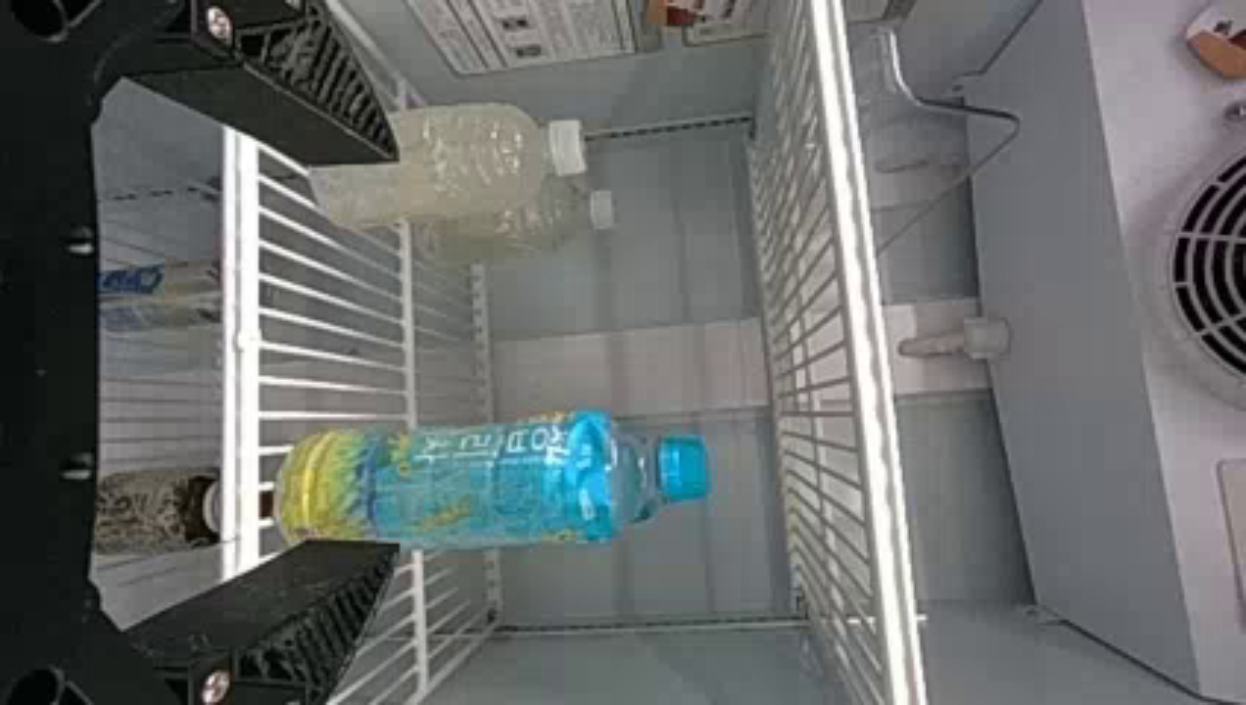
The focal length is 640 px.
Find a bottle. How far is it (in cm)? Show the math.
Location: (548, 480)
Edges: (276, 493), (707, 471)
Apparent span = √((707 − 276)² + (493 − 471)²) = 432 px
Actual span ≈ 20.7 cm
Depth = focal length × actual span / apparent span = 640 × 20.7 / 432 = 30.7 cm
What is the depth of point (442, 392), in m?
0.55
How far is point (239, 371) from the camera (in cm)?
29.5
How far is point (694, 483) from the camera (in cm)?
29.8
